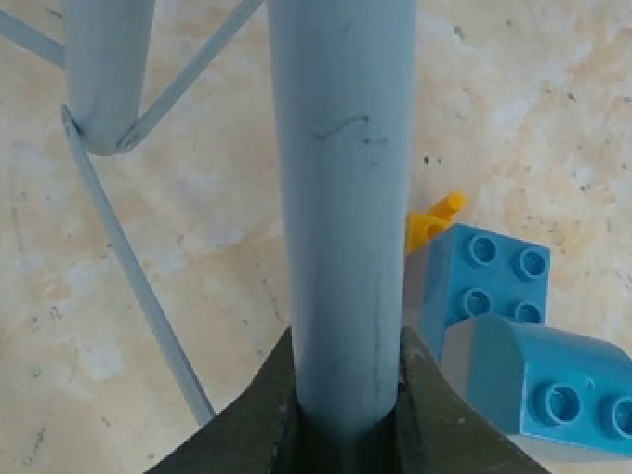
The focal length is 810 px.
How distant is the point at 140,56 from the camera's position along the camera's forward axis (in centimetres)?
18.2

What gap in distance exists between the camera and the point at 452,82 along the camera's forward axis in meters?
0.324

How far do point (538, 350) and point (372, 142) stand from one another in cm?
12.2

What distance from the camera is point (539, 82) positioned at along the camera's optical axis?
0.336 metres

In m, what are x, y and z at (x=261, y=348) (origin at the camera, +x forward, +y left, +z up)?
(0.273, 0.018, -0.038)

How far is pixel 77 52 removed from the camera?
6.93 inches

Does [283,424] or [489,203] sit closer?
[283,424]

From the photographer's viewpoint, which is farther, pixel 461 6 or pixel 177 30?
pixel 461 6

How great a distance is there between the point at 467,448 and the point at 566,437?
0.093 m

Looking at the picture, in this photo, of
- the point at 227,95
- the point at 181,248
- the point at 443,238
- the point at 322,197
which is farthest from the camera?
the point at 227,95

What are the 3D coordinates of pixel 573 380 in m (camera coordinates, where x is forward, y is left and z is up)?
(0.179, -0.058, -0.032)

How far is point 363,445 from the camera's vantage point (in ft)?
0.334

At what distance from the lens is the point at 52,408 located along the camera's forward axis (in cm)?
24.9

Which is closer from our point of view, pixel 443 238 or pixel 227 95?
pixel 443 238

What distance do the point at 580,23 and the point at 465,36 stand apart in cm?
6.0

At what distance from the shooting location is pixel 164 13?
295mm

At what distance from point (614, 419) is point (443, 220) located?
11.6cm

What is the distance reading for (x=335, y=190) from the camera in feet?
0.256

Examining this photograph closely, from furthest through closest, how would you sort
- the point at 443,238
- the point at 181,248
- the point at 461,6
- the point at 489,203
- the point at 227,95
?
the point at 461,6, the point at 489,203, the point at 227,95, the point at 181,248, the point at 443,238

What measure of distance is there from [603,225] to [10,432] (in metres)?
0.234

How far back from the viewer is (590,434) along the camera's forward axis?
0.577 ft

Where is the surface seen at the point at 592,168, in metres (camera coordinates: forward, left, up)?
(0.333, -0.116, 0.029)

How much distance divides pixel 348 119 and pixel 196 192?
212 mm
